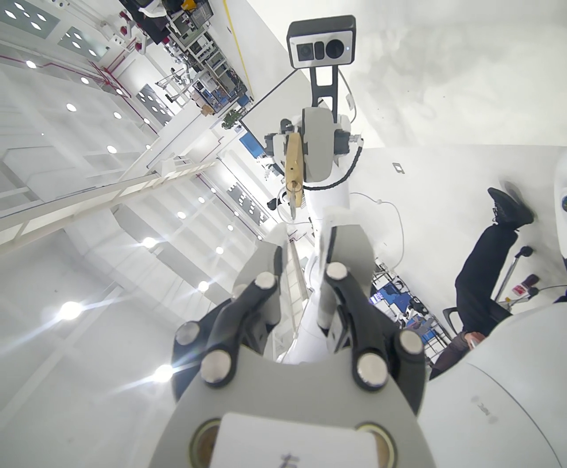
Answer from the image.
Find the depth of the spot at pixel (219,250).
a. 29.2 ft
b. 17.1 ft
b
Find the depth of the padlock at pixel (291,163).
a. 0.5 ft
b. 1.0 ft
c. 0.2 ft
a
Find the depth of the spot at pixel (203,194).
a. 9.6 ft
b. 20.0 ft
b
